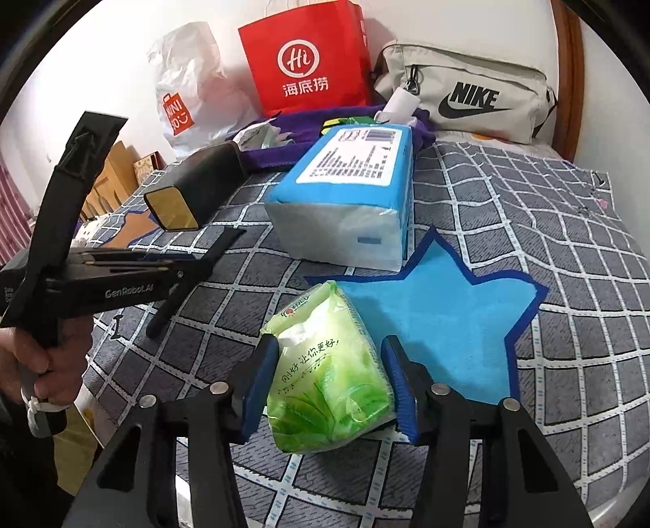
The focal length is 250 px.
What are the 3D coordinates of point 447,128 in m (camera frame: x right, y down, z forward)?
(0.214, -0.270, 0.363)

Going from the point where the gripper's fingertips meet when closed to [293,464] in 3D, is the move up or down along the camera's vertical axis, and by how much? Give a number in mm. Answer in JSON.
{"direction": "down", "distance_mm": 56}

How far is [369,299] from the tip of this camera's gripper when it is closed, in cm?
4.2

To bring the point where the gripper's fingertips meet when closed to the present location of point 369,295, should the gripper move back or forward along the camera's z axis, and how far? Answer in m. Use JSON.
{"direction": "forward", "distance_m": 0.029}

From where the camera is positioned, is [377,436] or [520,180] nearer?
[377,436]

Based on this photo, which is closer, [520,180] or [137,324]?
[137,324]

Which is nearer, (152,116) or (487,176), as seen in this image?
(487,176)

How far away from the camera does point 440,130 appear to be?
0.367 metres

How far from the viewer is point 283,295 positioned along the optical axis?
0.168 m

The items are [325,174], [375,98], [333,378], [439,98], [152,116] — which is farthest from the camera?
[152,116]

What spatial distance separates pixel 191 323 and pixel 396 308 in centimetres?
14.8

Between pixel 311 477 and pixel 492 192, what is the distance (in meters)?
0.264

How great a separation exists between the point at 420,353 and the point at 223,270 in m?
0.166

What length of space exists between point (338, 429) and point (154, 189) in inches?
11.75

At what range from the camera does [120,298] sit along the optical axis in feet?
0.311

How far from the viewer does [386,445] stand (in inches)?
3.70

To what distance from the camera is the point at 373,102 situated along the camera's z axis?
1.332 feet

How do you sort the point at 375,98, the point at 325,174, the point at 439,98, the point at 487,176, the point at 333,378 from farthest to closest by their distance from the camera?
the point at 375,98, the point at 439,98, the point at 487,176, the point at 325,174, the point at 333,378

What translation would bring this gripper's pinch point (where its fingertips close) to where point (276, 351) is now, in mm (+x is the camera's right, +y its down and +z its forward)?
(-25, -3, -23)

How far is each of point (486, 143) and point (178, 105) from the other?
597 mm

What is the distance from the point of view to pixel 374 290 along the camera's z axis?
0.524 ft

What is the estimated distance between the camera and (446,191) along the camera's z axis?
0.223 meters

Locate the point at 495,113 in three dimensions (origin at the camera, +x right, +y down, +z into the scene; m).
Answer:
(0.291, -0.288, 0.298)

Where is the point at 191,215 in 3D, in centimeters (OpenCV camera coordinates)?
(-15.3, -6.7, 24.0)

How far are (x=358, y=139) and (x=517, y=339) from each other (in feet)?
0.644

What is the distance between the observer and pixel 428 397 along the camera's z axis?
71 millimetres

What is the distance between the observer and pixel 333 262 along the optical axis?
0.182 meters
